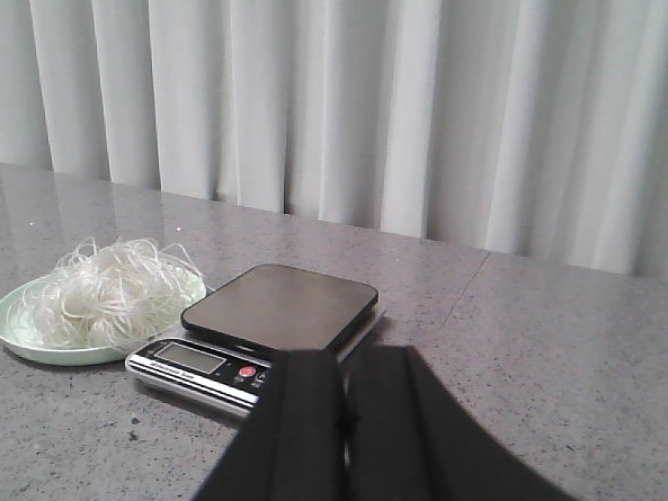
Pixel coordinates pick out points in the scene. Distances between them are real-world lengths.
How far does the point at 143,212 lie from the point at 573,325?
2.046ft

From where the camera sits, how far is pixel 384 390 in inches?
4.22

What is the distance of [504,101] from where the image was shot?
69.8 cm

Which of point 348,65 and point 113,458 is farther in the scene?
point 348,65

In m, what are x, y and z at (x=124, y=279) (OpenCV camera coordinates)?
(-0.176, 0.025, 0.468)

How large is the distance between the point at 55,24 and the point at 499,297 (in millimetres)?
884

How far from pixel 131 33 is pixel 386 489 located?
0.988 metres

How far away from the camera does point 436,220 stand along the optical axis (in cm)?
79.0

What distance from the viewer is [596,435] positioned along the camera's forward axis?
40.4cm

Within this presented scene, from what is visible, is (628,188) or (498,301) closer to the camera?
(498,301)

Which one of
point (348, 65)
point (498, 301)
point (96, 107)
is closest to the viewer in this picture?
point (498, 301)

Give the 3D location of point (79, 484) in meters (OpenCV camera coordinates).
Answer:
(-0.155, 0.143, 0.344)

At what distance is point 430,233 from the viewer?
2.615 feet

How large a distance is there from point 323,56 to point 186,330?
1.496 ft

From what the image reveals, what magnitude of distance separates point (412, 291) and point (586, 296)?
19.3 cm

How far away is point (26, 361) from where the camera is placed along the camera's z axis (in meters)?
0.465

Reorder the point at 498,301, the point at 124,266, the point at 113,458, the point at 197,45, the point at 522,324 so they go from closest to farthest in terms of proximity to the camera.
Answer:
1. the point at 113,458
2. the point at 124,266
3. the point at 522,324
4. the point at 498,301
5. the point at 197,45

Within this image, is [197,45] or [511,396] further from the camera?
[197,45]

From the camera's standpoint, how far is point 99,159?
3.496ft

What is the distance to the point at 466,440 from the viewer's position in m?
0.089

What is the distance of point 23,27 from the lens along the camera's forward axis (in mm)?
1013

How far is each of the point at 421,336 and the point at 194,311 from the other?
0.692 feet

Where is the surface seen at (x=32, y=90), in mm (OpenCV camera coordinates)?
(-575, -305, 1058)
